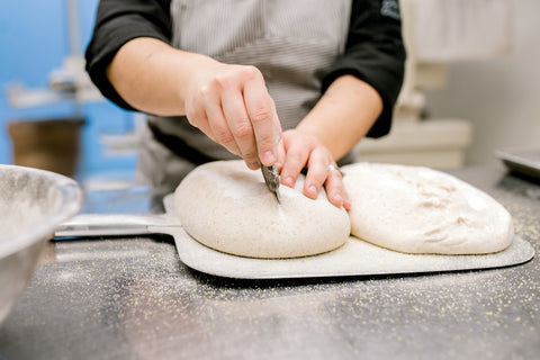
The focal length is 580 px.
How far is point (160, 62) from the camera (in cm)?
83.3
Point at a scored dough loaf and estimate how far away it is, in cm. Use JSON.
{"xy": [255, 214], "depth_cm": 76.1}
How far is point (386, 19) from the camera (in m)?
1.085
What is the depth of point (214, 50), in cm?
101.9
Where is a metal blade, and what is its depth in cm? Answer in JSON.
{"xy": [271, 179], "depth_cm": 74.4}
